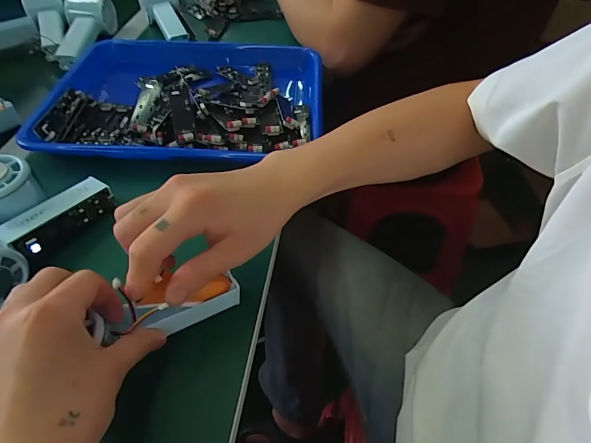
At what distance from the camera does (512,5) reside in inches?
24.02

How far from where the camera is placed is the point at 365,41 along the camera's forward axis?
19.97 inches

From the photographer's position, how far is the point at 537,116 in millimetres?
284

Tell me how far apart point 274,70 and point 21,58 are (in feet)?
1.515

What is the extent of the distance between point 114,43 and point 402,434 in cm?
63.9

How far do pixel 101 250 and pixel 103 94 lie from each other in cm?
33.7

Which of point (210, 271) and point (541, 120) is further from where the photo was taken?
point (541, 120)

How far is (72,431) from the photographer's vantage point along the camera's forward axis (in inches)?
7.10

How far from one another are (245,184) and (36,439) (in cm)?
18.6

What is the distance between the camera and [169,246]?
23.0cm

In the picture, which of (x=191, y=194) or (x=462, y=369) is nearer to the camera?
(x=191, y=194)

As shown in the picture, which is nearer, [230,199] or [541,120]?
[230,199]

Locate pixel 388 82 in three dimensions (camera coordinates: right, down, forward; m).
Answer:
(0.181, -0.270, 0.722)

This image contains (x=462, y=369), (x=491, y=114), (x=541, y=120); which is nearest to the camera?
(x=541, y=120)

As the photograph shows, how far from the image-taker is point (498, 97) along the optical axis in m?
0.324

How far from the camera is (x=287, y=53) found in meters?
0.540

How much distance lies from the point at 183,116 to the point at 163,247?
24.8cm

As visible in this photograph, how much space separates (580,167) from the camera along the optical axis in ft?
0.924

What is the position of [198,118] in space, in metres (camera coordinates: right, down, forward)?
(-0.114, -0.121, 0.435)

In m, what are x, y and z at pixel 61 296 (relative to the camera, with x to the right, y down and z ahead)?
(-0.130, 0.042, 0.206)

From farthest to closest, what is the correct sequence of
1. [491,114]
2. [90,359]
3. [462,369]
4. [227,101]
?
1. [227,101]
2. [462,369]
3. [491,114]
4. [90,359]

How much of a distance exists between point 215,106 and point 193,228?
25.7 centimetres

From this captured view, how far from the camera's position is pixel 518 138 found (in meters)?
0.305
